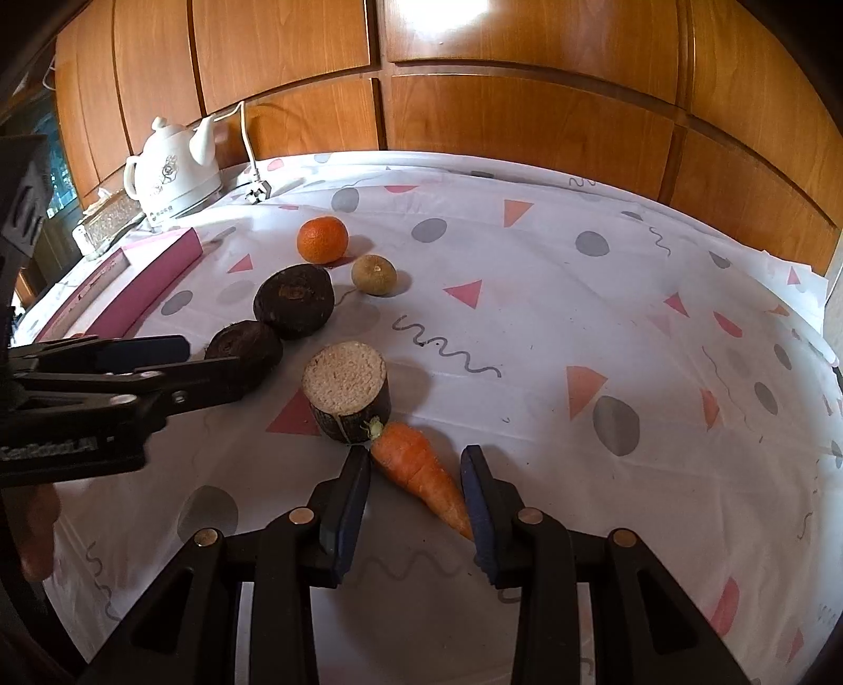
**If a crop box centered on the carrot at (422, 472) were slid until it was centered on the white kettle at (172, 169), would it slide left or right?**
left

**In the camera's image, would moving the carrot at (422, 472) straight to the left head it toward the white kettle at (172, 169)?**
yes

**Sweeping a ruler's edge bottom-to-top across the picture, which object does it meet first, the small brown fruit at (374, 274) or the carrot at (422, 472)?**
the carrot

